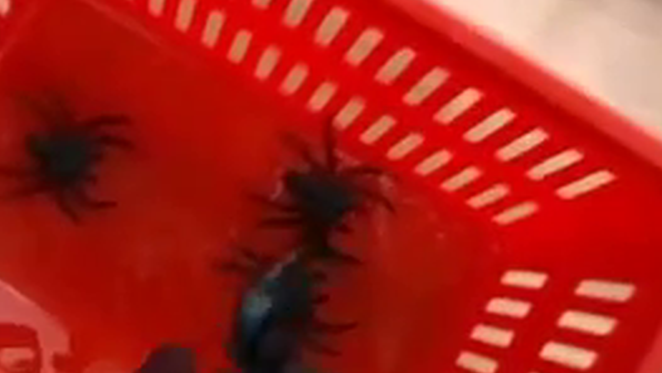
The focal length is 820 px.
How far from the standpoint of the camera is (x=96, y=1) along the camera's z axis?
187 millimetres

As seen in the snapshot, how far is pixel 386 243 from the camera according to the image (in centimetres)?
19.7

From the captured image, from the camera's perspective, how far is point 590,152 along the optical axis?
0.525 ft

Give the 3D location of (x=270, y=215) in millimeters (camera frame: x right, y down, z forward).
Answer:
(-14, 7, 192)

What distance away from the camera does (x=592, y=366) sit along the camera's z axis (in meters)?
0.16

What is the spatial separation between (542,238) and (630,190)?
3.0cm

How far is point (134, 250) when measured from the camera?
18.4 cm

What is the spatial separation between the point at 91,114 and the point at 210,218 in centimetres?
3.7

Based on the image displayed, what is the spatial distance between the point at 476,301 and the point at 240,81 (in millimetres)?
74

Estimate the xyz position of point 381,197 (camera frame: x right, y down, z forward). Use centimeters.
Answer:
(1.1, 0.3, 19.7)

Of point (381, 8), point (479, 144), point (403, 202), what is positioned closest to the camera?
point (381, 8)

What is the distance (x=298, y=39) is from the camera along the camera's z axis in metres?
0.17

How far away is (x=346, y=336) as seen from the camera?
0.19 meters

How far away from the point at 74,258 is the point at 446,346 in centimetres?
8.8

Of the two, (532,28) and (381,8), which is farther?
(532,28)

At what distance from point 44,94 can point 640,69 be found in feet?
0.48

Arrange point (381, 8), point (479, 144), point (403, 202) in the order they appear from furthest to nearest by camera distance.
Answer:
point (403, 202) → point (479, 144) → point (381, 8)

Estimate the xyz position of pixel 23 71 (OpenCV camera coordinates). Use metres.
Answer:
(-0.071, -0.027, 0.182)

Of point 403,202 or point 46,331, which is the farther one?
point 403,202

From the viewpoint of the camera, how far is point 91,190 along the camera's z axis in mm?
183

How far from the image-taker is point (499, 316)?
191 mm

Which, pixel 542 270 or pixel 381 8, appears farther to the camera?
pixel 542 270
